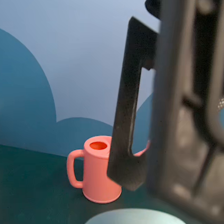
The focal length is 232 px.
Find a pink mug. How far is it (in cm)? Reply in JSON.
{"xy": [96, 168], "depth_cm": 46.8}
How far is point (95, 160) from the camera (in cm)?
46.2
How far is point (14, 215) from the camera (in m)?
0.456
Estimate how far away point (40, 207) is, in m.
0.482
